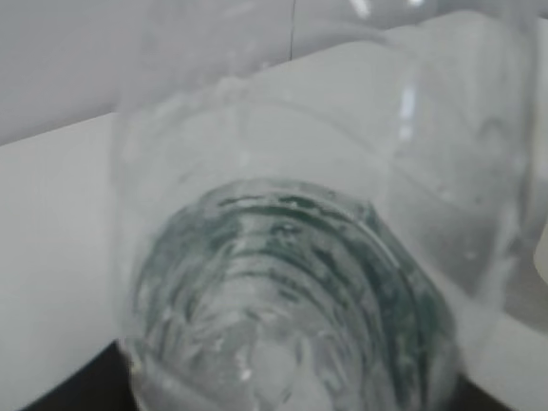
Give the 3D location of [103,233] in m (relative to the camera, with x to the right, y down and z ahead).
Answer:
(-0.110, 0.018, 0.298)

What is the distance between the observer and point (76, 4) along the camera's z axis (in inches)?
14.46

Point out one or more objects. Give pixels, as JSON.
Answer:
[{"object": "bottle", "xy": [292, 267]}]

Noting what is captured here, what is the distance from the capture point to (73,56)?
38.6cm

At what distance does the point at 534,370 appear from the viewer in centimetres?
23.0

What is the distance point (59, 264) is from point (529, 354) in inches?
10.16

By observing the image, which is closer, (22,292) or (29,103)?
(22,292)

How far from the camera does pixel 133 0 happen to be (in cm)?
39.7

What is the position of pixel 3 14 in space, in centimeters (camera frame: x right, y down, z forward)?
(-19.8, -14.0, 33.7)

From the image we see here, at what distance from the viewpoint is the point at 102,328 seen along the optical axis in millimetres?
241

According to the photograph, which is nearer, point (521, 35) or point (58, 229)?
point (58, 229)

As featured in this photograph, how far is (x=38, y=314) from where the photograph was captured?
246mm

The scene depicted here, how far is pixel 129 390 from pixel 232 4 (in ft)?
1.367

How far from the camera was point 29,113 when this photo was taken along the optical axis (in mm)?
386

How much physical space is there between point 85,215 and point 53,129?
0.138 m

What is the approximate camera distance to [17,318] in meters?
0.244

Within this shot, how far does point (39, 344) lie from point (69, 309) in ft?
0.075
